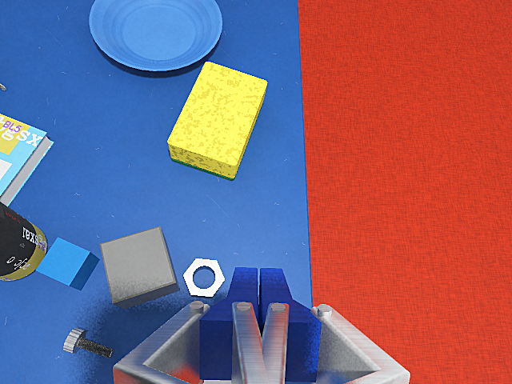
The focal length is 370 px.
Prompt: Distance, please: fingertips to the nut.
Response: About 0.189 m.

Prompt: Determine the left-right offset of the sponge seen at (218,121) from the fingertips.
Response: My estimate is 0.036 m left.

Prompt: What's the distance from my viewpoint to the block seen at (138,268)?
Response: Roughly 0.296 m.

